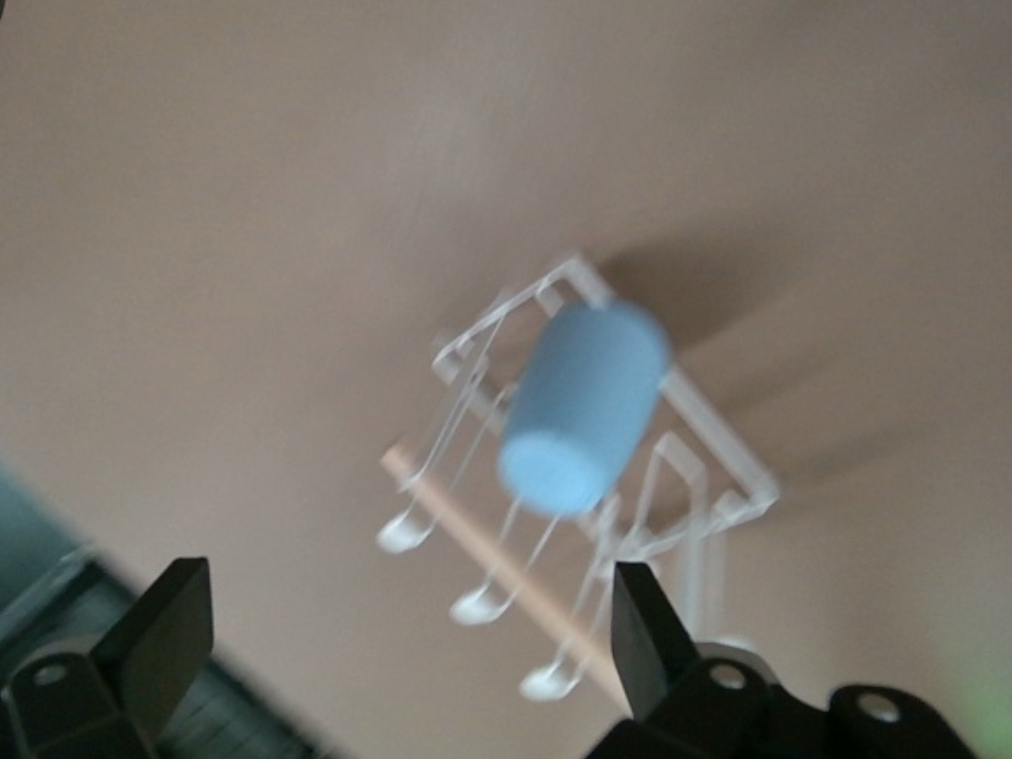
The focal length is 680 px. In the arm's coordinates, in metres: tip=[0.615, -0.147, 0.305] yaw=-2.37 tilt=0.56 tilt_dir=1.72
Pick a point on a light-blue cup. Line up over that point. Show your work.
Light-blue cup: pixel (585, 407)
Spot straight below the gripper: (609, 200)
Gap right in the picture ≈ 0.016 m (measured parallel to the ground, though from here the point appears left of the landing spot)
Gap up in the picture ≈ -0.054 m
Picture right, in the arm's axes = (cos(yaw), sin(yaw)) = (cos(-2.37), sin(-2.37)) = (-0.717, -0.697)
Picture up, in the arm's axes = (-sin(yaw), cos(yaw)) = (0.697, -0.717)
Move = gap right * picture right + gap up * picture up = 0.016 * (-0.717, -0.697) + (-0.054) * (0.697, -0.717) = (-0.049, 0.028) m
Goal = tip + move = (0.615, -0.147) + (-0.049, 0.028) = (0.566, -0.119) m
Length of the move = sqrt((-0.049)^2 + 0.028^2) = 0.056 m
Lined up to begin with (within 0.02 m)? 0.056 >= 0.02, so no
